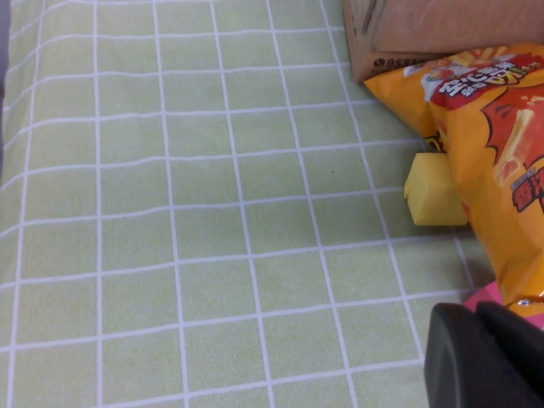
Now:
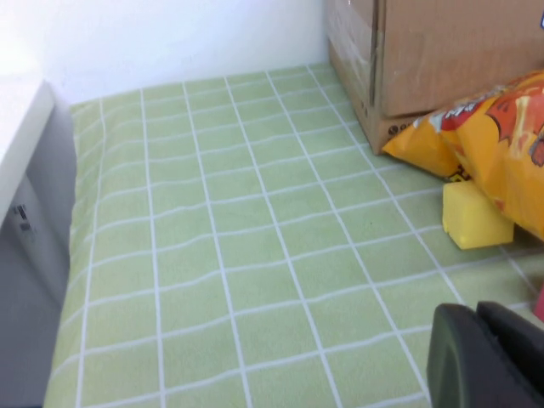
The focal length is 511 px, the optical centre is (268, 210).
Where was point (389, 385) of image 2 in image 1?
[316, 359]
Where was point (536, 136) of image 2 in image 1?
[525, 171]
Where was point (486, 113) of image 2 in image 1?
[483, 110]
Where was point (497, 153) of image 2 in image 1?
[480, 157]
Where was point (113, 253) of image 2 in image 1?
[51, 161]
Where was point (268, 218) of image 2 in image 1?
[227, 145]
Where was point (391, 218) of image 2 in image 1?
[354, 170]
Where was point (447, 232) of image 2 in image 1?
[406, 198]
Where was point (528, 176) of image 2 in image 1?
[502, 210]
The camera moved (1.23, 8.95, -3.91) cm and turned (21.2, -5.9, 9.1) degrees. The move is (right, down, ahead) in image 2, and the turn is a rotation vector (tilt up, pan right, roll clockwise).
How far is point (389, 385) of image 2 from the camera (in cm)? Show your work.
Same point in image 1: (316, 359)
Lens distortion: small
Without the rotation = (316, 359) rotated by (-21.2, 5.9, -9.1) degrees = (432, 589)
Parallax in y = 589 - 385 = 204 px
Pixels from centre = 589 - 210 = 379 px
Depth = (focal length * move down - pixels from centre * move ahead) / parallax = (511 * 8.95 - 379 * (-3.91)) / 204 = (4573.45 - (-1481.89)) / 204 = 6055.34 / 204 = 29.7 cm
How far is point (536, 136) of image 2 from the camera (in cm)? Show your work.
Same point in image 1: (525, 171)
Lens distortion: small
Without the rotation = (525, 171) rotated by (-21.2, 5.9, -9.1) degrees = (608, 318)
Parallax in y = 318 - 136 = 182 px
Pixels from centre = 318 - 210 = 108 px
Depth = (focal length * move down - pixels from centre * move ahead) / parallax = (511 * 8.95 - 108 * (-3.91)) / 182 = (4573.45 - (-422.28)) / 182 = 4995.73 / 182 = 27.4 cm
